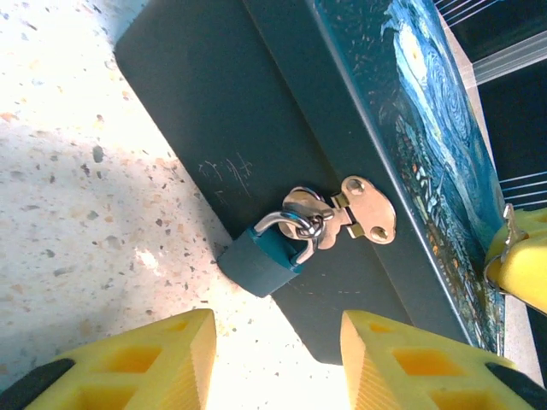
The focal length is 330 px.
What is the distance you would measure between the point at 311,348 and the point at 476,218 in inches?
3.61

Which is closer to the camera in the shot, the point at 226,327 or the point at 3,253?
the point at 3,253

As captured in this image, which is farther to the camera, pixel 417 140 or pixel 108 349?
pixel 417 140

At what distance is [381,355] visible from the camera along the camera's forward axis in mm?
65

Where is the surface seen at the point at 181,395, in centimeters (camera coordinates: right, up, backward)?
(-1.8, -3.8, -6.5)

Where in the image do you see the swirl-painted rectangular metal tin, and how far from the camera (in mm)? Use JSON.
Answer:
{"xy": [197, 85], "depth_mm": 103}

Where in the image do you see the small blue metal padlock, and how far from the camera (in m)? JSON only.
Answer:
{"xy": [261, 264], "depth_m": 0.116}

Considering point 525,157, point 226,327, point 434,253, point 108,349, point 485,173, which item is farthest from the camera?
point 525,157

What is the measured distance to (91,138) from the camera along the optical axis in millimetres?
105

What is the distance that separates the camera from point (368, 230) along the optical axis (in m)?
0.095

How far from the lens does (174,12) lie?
3.68 inches

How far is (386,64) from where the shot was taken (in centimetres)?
9.7

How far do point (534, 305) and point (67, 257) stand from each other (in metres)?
0.145

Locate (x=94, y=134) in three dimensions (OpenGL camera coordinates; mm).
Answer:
(-58, 23, -106)

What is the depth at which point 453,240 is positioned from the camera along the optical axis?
10.8cm

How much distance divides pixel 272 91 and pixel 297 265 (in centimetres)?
6.0

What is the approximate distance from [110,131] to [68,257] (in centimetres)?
4.3

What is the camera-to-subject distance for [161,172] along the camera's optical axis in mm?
121

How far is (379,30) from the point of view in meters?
0.099
